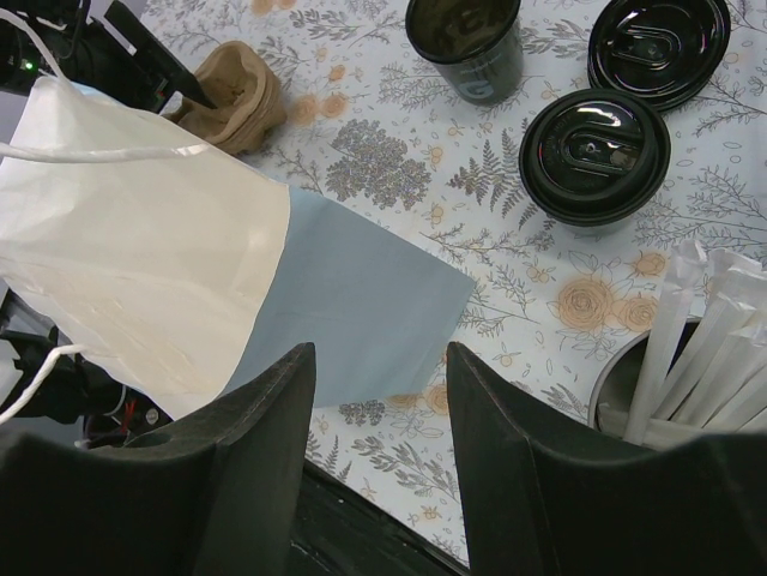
Panning which way, right or left, would carry the bag at (176,263) out of view before it ever reaches the centre?
=> right
Which of the black lid at (656,51) or the black coffee cup at (467,36) could be slid left, as the camera sees it, without getting any closer to the other?
=> the black coffee cup
Reading the image from its left edge, does the black coffee cup at (467,36) come later than the black lid at (656,51)?
=> no
